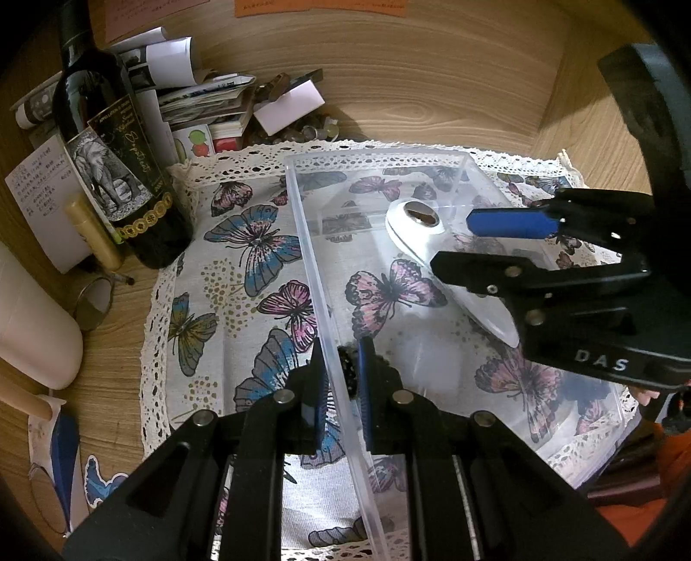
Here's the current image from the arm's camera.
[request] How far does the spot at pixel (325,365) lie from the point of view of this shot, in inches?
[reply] 3.9 inches
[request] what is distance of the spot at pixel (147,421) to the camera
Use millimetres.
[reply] 132 millimetres
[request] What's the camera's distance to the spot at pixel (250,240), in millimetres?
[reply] 223 millimetres
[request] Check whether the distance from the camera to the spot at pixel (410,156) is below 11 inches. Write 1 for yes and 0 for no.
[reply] 1
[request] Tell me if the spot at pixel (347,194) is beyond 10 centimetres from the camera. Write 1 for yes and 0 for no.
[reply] 1
